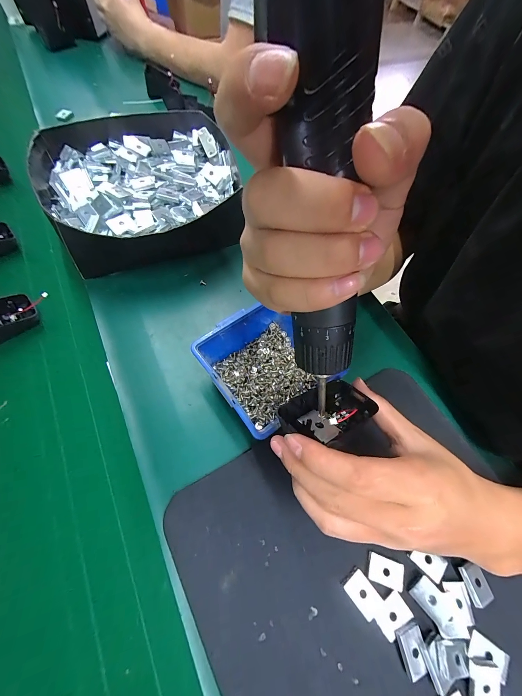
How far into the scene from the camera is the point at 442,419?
11.68 inches

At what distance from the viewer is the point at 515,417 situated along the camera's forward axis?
0.231 metres

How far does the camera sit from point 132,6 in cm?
56.6

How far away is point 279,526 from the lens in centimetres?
24.2

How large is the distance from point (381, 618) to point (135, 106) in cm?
86.9

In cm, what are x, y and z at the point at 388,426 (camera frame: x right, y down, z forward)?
(9.4, 5.8, 19.5)

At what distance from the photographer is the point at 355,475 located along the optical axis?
14.2cm

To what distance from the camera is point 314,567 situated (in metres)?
0.229

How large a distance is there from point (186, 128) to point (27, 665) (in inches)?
25.62

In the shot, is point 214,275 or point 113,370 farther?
point 214,275

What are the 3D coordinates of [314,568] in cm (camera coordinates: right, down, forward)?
(4.6, 19.0, 22.9)

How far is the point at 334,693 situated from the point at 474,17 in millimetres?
493

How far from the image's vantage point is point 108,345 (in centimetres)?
31.0

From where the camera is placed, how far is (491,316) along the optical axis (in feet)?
0.701

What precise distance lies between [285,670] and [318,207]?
31.3 cm

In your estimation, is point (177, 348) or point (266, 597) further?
point (177, 348)

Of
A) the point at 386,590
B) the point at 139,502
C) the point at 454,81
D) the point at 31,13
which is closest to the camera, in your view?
the point at 454,81

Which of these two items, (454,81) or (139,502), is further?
(139,502)

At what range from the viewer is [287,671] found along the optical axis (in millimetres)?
201

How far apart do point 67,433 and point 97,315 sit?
13.8cm

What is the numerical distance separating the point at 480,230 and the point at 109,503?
1.341 ft

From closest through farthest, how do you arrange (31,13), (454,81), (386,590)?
(454,81), (386,590), (31,13)

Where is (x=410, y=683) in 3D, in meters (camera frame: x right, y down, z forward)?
(0.112, 0.253, 0.200)
